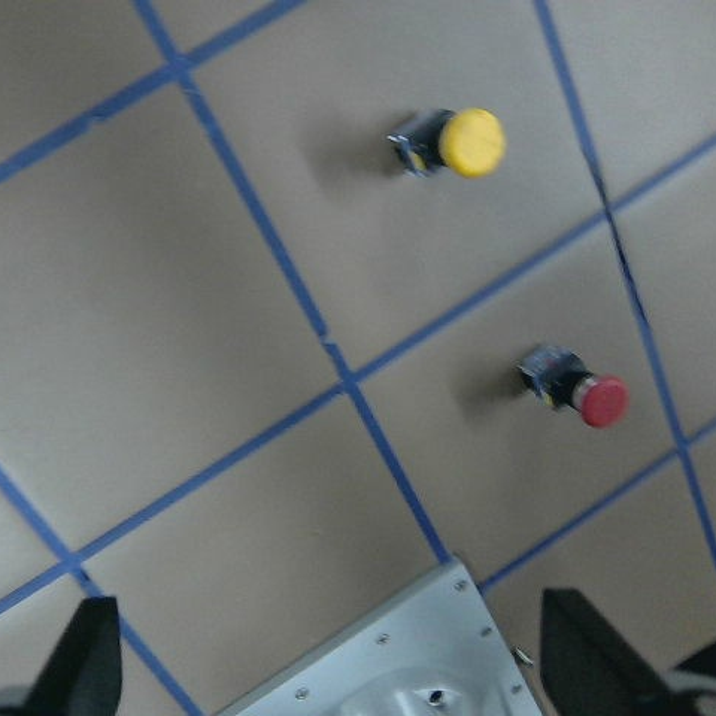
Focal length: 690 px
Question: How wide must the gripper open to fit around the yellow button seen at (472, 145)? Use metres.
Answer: 0.038 metres

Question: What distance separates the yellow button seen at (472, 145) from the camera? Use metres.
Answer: 0.399 metres

